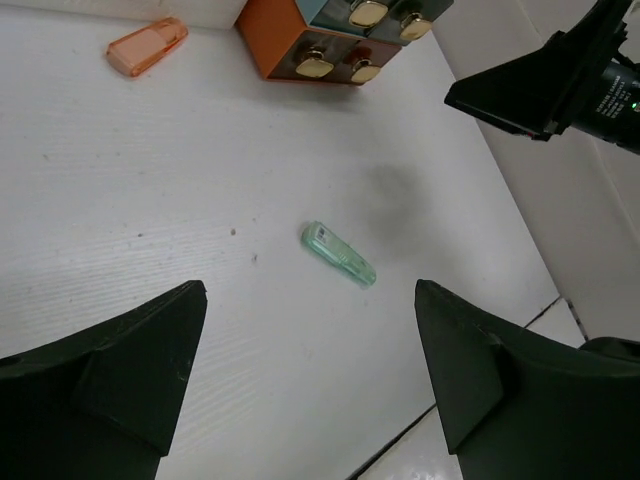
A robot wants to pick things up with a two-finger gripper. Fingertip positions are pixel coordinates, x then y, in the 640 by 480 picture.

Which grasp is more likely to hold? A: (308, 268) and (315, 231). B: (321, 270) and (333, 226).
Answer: B

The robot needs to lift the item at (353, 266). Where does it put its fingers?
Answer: [[334, 276], [346, 238]]

